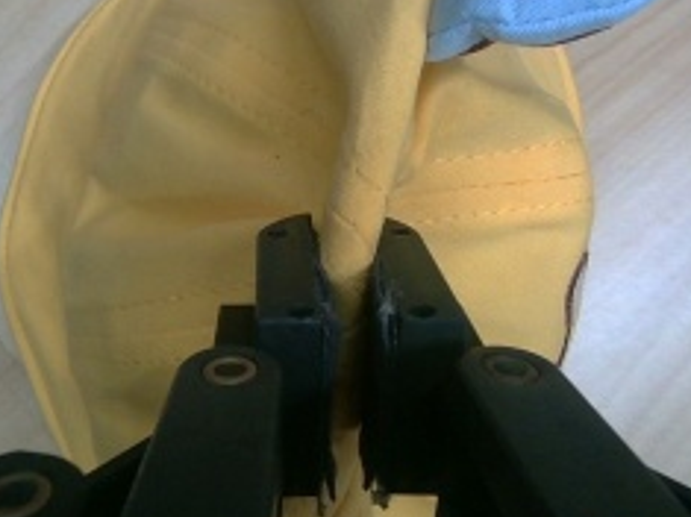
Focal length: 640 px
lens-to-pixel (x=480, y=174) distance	138 millimeters.
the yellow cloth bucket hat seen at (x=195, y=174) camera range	154 millimeters.
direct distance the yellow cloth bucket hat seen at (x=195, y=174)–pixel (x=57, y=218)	78 millimeters.
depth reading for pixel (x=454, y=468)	79 millimeters.
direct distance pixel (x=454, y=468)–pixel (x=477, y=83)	91 millimeters.
